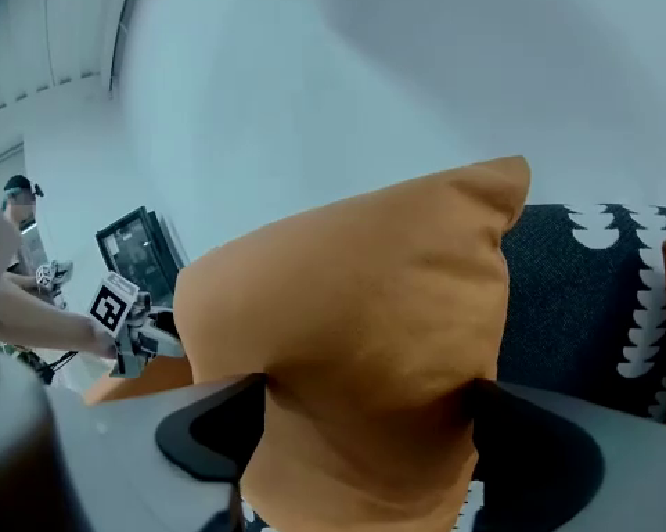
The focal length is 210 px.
**Tell me the depth offset from the spot at pixel 378,316 to the spot at pixel 198,353.**
55 millimetres.

**Distance of the pillow at 370,308 from the lens?**
75 millimetres.

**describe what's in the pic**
A gripper is squeezing an orange pillow near a pale wall, with a person's arm, another gripper with a square marker and someone in a cap off to the left.

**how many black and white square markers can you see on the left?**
There is one black and white square marker on the left.

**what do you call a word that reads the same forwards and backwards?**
It's called a palindrome.

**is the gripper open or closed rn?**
Partly closed, gripping something

**Compute the depth of the spot at pixel 434,406 in camera coordinates.**
76 millimetres.

